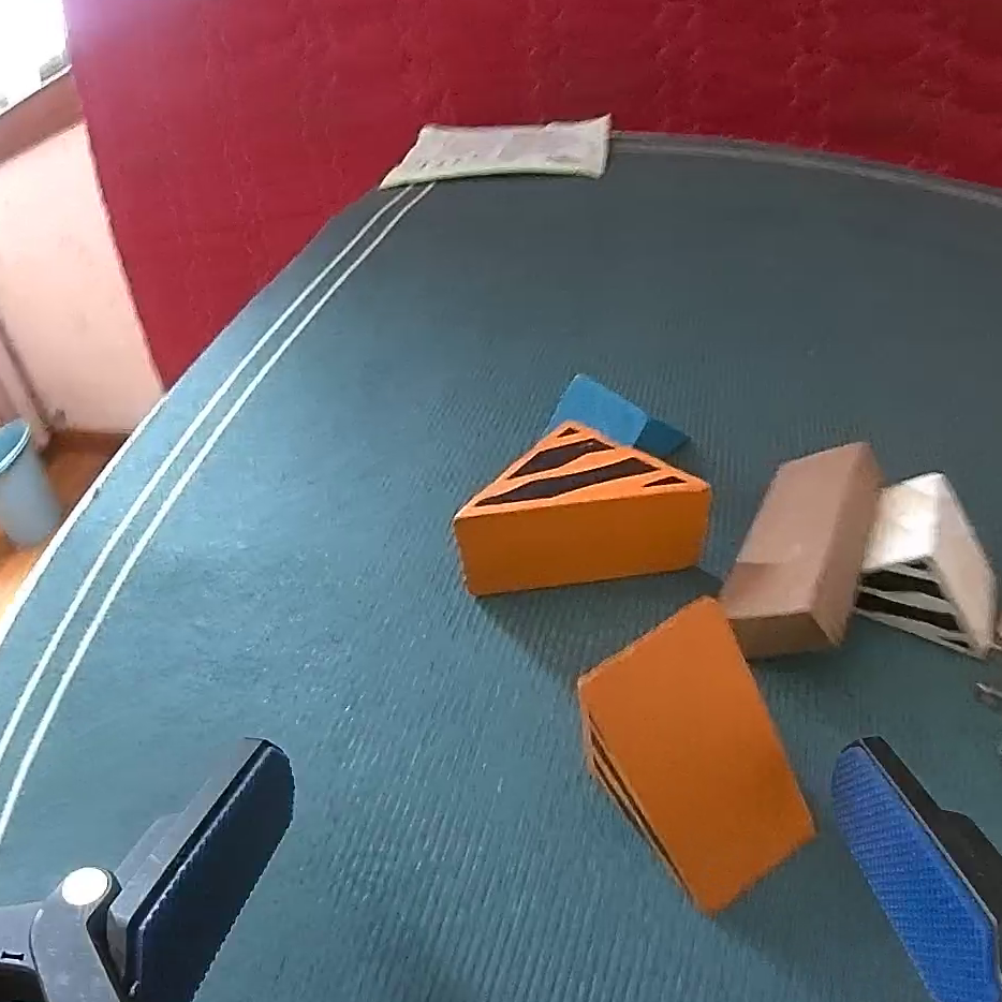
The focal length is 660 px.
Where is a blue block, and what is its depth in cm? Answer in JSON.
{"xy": [590, 404], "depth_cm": 18.7}
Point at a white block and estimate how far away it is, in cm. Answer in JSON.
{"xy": [924, 569], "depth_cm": 13.4}
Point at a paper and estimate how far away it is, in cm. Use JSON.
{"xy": [560, 148], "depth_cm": 38.5}
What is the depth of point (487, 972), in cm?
10.8
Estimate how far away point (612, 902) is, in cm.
11.7
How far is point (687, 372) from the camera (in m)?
0.223
